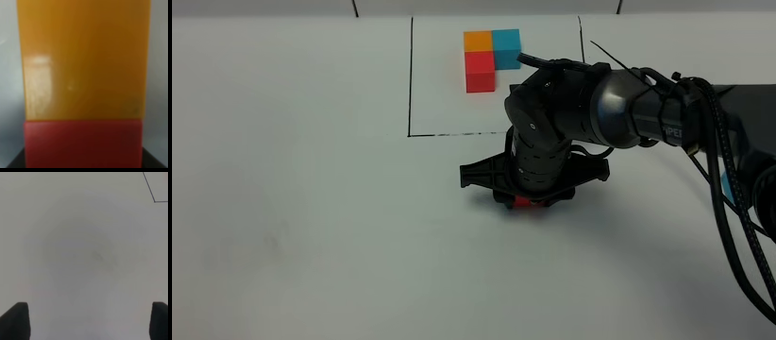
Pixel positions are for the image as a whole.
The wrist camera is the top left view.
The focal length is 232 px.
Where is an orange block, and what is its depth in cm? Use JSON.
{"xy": [83, 61], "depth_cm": 7.7}
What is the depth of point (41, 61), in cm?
7.8
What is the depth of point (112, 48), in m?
0.077
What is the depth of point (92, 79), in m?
0.079
